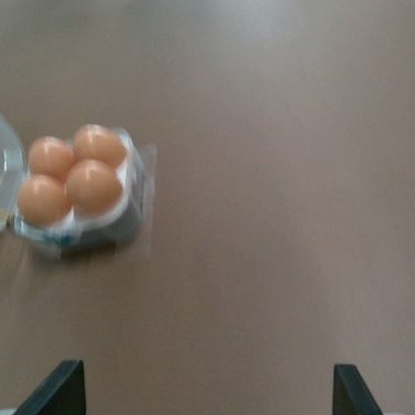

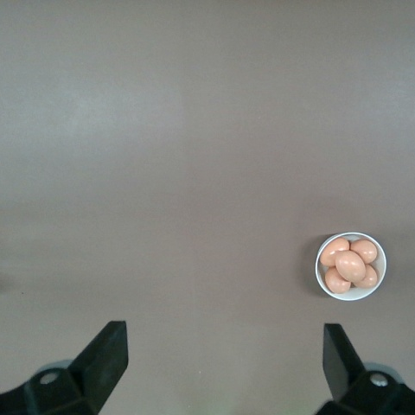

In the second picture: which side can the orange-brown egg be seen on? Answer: Right
